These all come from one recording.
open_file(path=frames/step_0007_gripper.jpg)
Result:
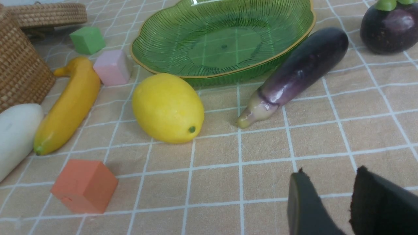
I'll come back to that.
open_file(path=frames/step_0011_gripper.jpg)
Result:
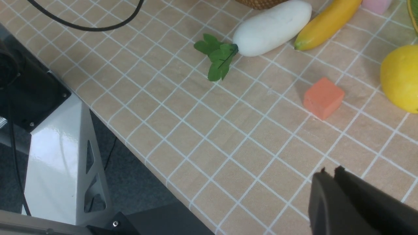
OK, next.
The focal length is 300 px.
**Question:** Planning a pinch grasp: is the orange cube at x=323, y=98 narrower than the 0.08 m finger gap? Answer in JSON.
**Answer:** {"value": true}

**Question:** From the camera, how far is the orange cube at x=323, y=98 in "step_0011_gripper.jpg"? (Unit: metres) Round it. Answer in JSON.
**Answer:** {"value_m": 0.38}

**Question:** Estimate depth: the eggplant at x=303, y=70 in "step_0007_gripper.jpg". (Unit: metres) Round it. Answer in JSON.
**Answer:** {"value_m": 0.30}

